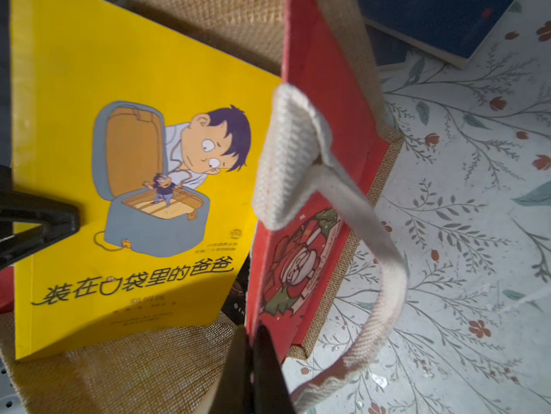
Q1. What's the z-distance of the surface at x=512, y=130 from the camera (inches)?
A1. The camera is 9.4 in from the surface at x=512, y=130.

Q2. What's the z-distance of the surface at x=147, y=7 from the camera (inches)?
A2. The camera is 4.3 in from the surface at x=147, y=7.

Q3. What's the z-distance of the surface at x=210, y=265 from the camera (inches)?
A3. The camera is 8.0 in from the surface at x=210, y=265.

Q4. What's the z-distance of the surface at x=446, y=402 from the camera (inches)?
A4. The camera is 10.0 in from the surface at x=446, y=402.

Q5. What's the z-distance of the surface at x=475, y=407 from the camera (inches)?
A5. The camera is 9.7 in from the surface at x=475, y=407.

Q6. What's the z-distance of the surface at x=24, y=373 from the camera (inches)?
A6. The camera is 6.0 in from the surface at x=24, y=373.

